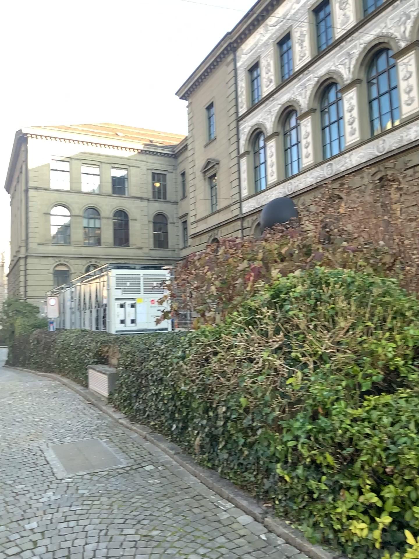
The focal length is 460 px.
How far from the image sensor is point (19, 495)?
4.28 m

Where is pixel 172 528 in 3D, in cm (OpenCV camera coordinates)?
(-28, 195, 356)

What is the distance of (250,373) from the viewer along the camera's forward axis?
4219 mm

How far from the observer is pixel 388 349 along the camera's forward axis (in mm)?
3357

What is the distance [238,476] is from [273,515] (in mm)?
621

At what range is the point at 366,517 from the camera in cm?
288

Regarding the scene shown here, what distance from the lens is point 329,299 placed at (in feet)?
13.1

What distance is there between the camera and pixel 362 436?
9.90ft

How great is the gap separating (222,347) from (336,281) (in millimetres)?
1344

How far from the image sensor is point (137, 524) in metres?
3.64

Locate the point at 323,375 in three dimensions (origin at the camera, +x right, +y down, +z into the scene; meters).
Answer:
(0.87, 0.78, 3.54)

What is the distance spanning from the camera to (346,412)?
10.5ft

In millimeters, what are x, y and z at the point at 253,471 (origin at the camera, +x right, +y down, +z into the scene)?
(382, 1697, 3975)

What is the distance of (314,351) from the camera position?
381 cm

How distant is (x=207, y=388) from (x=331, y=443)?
77.7 inches
